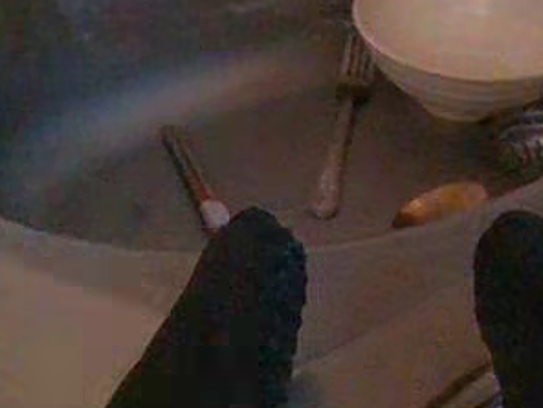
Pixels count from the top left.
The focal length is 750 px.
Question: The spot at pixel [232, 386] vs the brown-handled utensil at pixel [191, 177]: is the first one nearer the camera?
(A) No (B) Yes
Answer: (B) Yes

